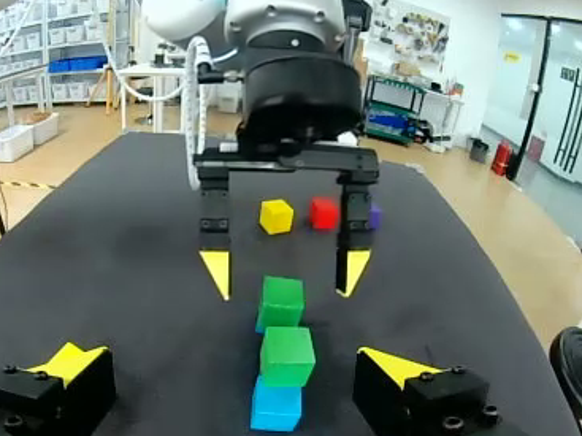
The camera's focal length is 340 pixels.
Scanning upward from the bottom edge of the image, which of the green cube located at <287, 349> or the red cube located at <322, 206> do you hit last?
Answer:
the red cube
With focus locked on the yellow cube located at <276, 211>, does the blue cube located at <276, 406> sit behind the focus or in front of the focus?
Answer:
in front of the focus
